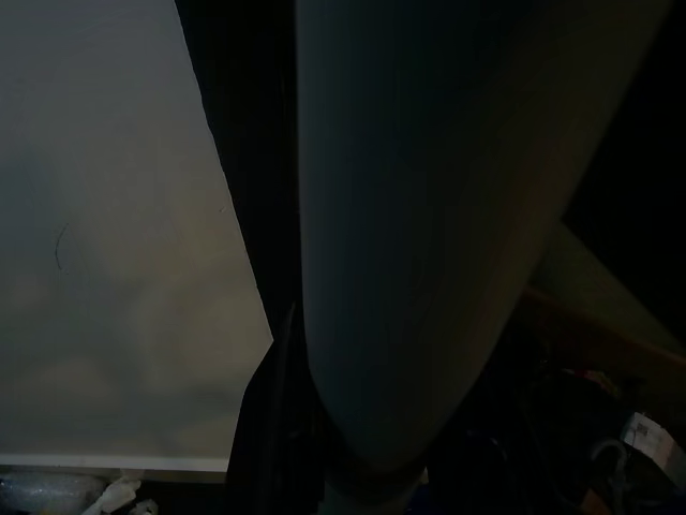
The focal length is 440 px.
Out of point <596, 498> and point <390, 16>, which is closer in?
Point <390, 16>.
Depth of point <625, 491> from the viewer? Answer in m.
0.63 metres.
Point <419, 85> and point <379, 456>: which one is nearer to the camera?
Point <419, 85>.
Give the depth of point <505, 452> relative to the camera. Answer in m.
0.06 metres.
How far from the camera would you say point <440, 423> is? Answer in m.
0.07 metres.
